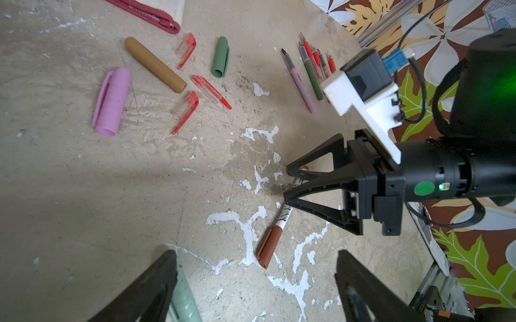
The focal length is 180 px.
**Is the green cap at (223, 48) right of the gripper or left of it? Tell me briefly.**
Going by the photo, left.

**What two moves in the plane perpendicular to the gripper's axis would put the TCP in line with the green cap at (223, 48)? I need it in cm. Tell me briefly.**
Move the gripper 4.3cm left and 10.2cm up.

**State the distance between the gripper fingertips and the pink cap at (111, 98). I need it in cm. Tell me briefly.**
Distance is 15.7cm.

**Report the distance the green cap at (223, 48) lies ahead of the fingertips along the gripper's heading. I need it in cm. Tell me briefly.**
About 20.4cm along the axis.

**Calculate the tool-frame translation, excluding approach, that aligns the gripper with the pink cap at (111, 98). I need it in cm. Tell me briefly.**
The gripper should go 11.5cm left and 6.3cm up.

